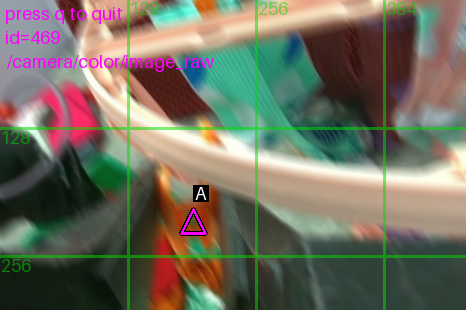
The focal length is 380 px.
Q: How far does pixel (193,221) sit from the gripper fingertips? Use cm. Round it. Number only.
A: 2
